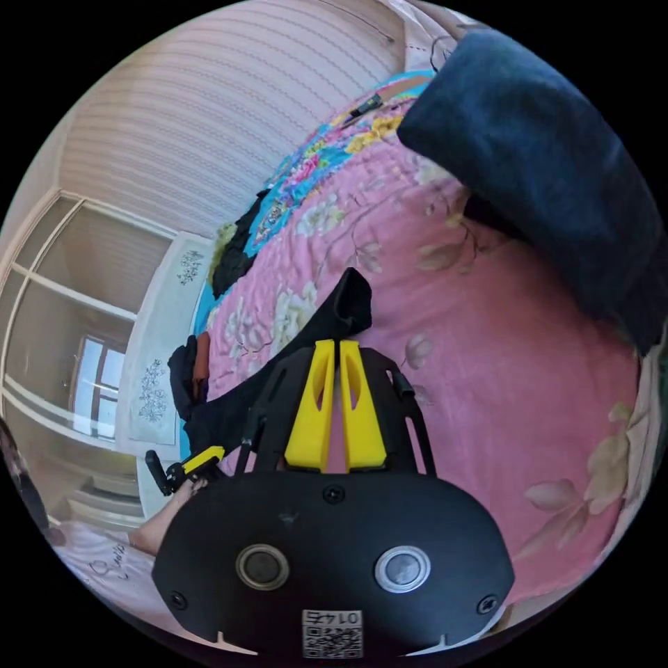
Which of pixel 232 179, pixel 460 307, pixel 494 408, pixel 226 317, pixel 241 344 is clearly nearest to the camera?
pixel 494 408

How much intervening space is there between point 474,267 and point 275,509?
0.664ft

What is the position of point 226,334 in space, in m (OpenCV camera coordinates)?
(-0.342, -0.023, 0.553)

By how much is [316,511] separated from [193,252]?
1884 millimetres

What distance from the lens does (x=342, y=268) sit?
25.5 cm

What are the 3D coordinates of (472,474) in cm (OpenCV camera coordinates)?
(9.9, 9.6, 10.2)

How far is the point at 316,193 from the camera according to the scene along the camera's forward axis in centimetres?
40.4

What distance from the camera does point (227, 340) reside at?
0.534m

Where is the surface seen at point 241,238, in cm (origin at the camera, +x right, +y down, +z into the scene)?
(-45.7, -50.0, 80.6)

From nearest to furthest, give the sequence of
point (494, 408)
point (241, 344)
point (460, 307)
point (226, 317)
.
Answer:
point (494, 408), point (460, 307), point (241, 344), point (226, 317)

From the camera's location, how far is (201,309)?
114.7 centimetres

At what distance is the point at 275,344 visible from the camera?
342 mm

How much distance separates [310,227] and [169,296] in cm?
136.7

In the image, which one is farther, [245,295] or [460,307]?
[245,295]

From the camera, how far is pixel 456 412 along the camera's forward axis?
0.124 metres

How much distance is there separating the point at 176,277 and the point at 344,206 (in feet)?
4.970

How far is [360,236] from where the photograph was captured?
0.789 ft

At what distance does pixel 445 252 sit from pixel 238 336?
1.604ft

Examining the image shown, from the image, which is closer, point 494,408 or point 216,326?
point 494,408

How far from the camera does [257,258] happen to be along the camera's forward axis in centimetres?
53.0

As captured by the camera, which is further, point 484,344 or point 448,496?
point 484,344

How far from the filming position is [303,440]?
64 mm

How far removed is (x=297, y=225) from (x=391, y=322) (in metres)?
0.327
